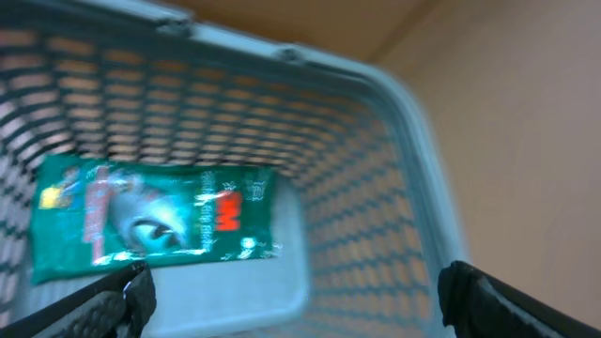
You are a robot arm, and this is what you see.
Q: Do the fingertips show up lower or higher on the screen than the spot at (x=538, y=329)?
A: higher
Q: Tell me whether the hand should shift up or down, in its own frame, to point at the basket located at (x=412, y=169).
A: down
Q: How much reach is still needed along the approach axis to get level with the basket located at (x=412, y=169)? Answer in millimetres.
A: 231 mm
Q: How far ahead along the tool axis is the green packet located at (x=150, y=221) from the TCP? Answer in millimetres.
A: 242 mm
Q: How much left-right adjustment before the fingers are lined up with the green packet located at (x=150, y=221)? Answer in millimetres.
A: left: 188 mm
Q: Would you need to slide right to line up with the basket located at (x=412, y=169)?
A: yes
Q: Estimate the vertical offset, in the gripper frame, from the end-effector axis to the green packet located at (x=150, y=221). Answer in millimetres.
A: down: 153 mm
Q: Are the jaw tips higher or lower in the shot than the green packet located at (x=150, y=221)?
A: lower
